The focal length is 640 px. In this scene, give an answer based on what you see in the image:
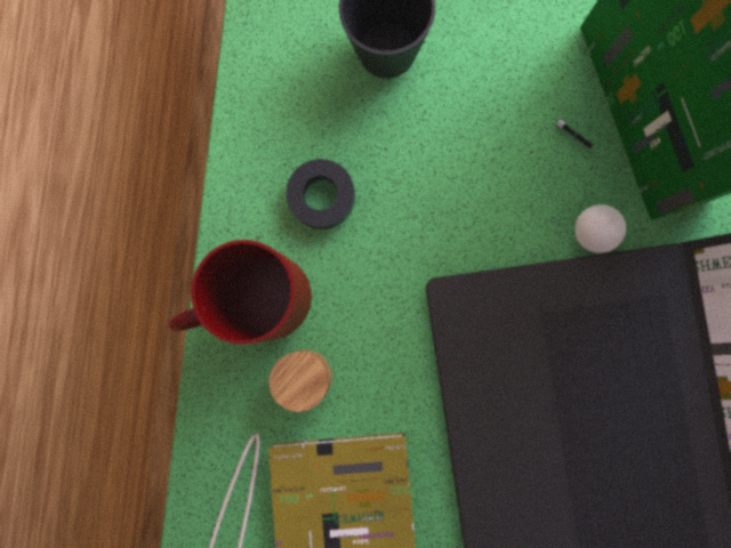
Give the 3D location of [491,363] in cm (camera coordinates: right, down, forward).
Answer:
(11.4, 8.1, 57.6)

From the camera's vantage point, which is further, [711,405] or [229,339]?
[711,405]

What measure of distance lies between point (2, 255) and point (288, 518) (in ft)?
1.428

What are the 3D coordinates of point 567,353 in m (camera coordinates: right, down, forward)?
(0.181, 0.071, 0.574)

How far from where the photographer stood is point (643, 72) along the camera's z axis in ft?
1.701

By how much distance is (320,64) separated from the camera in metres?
0.614

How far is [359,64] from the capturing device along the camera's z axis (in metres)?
0.613

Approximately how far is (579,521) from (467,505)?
9.8 centimetres

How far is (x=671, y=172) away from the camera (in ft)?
1.728

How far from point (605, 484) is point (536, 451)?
66 mm

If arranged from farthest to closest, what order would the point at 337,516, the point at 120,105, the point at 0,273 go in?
the point at 120,105 → the point at 0,273 → the point at 337,516

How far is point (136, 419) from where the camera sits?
114.9 cm

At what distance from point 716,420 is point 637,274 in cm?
14.4

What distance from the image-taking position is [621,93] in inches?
22.29

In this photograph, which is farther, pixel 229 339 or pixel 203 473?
pixel 203 473

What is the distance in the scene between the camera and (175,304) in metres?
1.256

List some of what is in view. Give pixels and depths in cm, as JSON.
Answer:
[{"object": "cup", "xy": [386, 32], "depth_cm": 61.0}, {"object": "laptop", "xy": [591, 399], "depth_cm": 56.9}, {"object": "cylinder", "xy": [300, 380], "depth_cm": 55.0}]

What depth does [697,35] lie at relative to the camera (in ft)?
1.423
